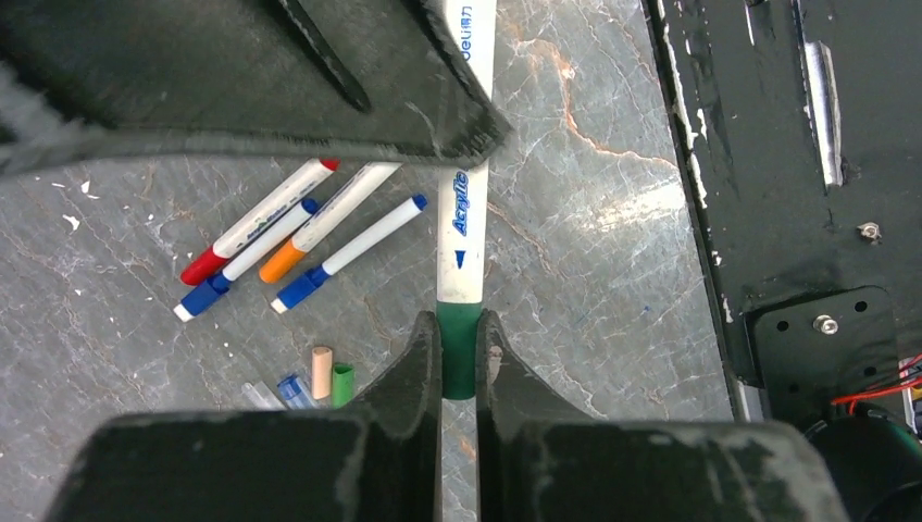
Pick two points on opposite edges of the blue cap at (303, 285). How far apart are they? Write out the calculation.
True size ≈ 3.1 cm
Edge pixels: (283, 302), (323, 271)
Size in the image = √((323 − 283)² + (302 − 271)²) = 51 px
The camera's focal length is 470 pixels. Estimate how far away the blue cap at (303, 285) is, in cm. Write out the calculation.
Depth = focal length × true size ÷ size in the image = 470 × 3.1 ÷ 51 = 28.6 cm
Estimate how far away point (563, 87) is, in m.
0.243
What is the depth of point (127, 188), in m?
0.277
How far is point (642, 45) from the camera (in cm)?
23.5
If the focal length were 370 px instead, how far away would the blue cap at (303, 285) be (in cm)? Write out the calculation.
Depth = focal length × true size ÷ size in the image = 370 × 3.1 ÷ 51 = 22.5 cm
